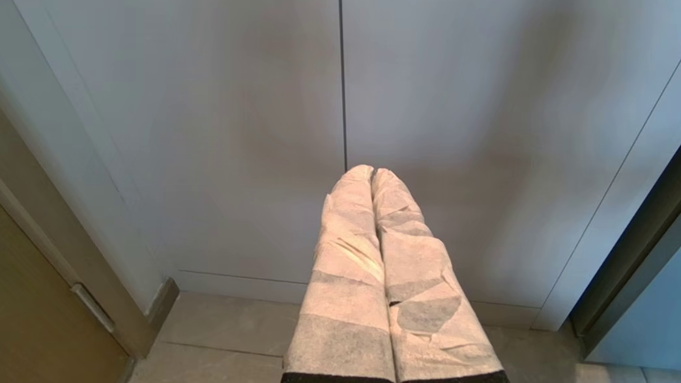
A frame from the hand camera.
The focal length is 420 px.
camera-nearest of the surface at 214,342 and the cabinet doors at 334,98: The cabinet doors at 334,98.
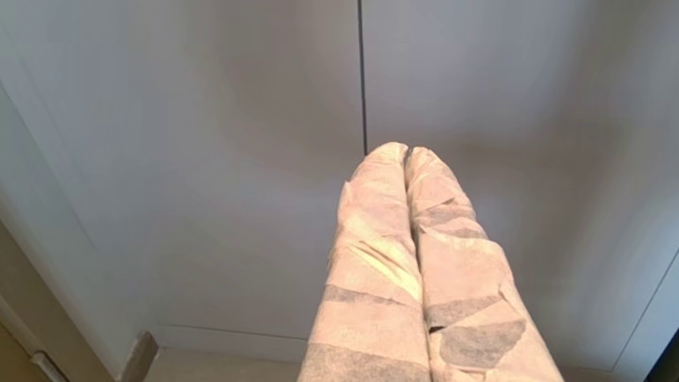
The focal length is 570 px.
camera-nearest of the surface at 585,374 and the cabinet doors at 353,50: The cabinet doors at 353,50.
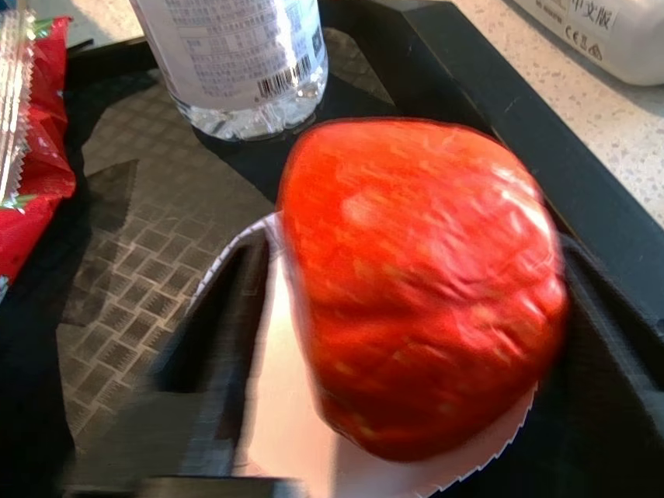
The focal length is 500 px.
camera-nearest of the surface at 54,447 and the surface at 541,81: The surface at 54,447.
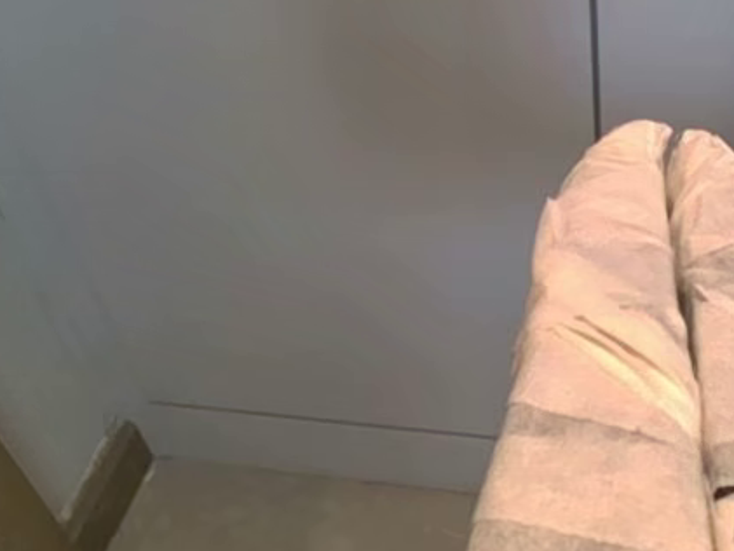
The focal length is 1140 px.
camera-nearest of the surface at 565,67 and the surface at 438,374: The surface at 565,67.
